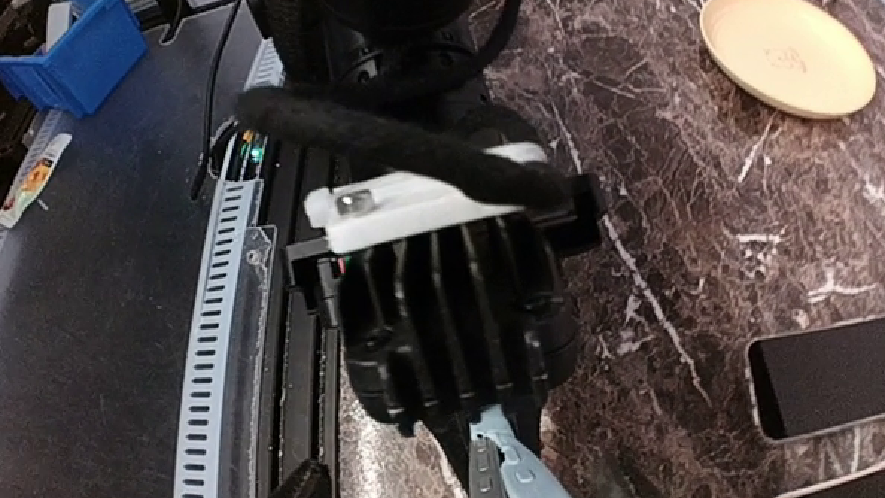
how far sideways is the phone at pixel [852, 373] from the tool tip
I'd say 0.266 m right.
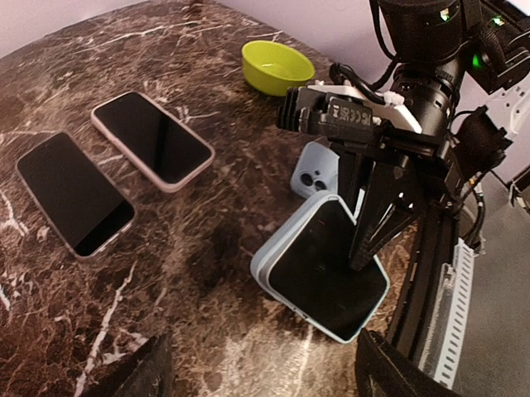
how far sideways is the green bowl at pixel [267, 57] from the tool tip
I'd say 0.011 m right.
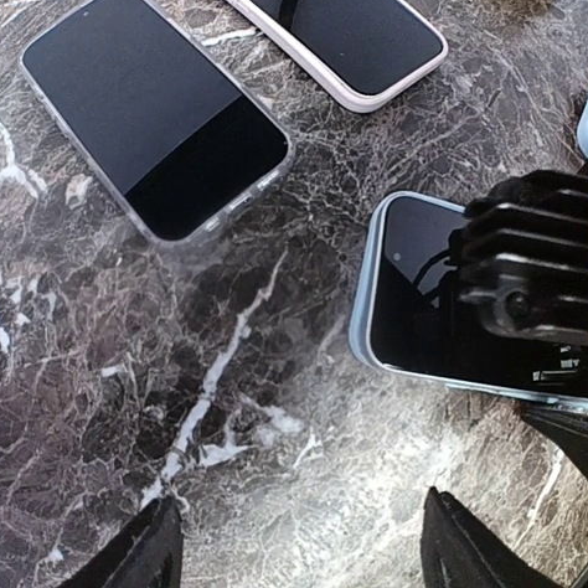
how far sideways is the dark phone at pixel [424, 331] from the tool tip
I'd say 0.046 m right.
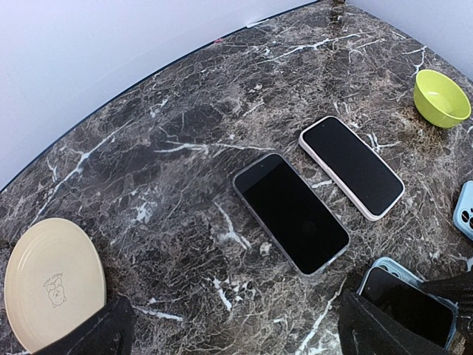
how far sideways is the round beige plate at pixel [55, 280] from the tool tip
I'd say 0.245 m left.
